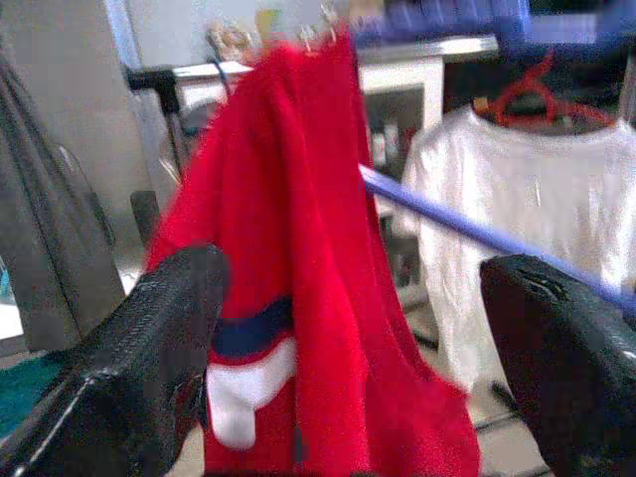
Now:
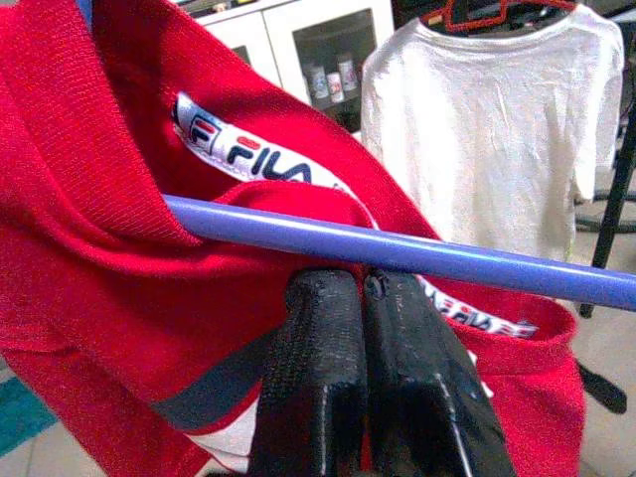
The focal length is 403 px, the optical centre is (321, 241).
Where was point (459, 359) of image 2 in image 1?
on the gripper
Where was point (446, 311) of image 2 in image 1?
hidden
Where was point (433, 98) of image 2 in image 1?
[474, 179]
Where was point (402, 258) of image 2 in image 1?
moved
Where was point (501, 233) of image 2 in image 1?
hidden
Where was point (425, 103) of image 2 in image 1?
[466, 182]
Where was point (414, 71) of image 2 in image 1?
[461, 152]
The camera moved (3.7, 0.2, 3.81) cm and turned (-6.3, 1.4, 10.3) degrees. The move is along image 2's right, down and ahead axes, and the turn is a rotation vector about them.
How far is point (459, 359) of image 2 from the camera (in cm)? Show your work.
In image 1: it moves with the camera, so can't triangulate
Depth by eye ≈ 6.5 cm
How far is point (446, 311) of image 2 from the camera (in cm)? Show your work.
In image 1: hidden, so can't triangulate
Depth by eye ≈ 12.5 cm
